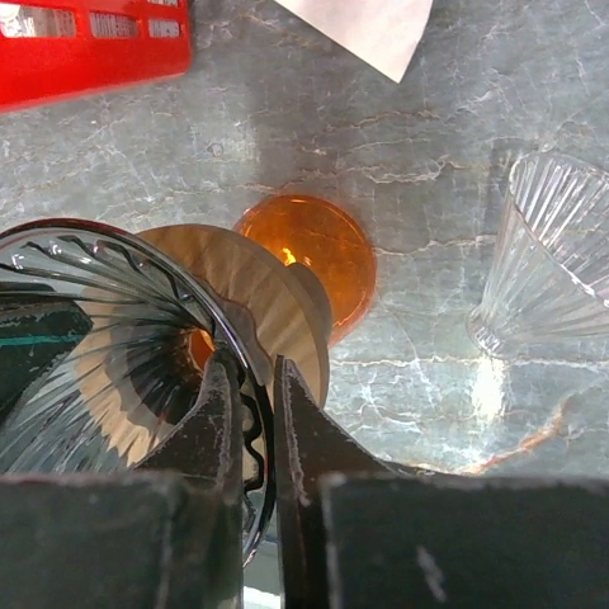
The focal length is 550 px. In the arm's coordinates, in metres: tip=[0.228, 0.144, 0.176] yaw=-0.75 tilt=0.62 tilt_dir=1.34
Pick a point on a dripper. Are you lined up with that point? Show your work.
Dripper: pixel (117, 357)
Where the gripper would land if it went straight down: (298, 324)
Gap right in the picture ≈ -0.061 m
Gap up in the picture ≈ -0.014 m
Picture right, in the arm's axes = (cos(yaw), sin(yaw)) = (cos(-0.75), sin(-0.75)) = (0.732, -0.682)
Picture up, in the arm's axes = (-sin(yaw), cos(yaw)) = (0.682, 0.732)
Move = gap right * picture right + gap up * picture up = -0.061 * (0.732, -0.682) + (-0.014) * (0.682, 0.732) = (-0.054, 0.031) m
Goal = tip + move = (0.228, 0.144) + (-0.054, 0.031) = (0.174, 0.175) m
Distance to move = sqrt((-0.054)^2 + 0.031^2) = 0.062 m
Lined up (within 0.02 m)? 0.062 >= 0.02, so no
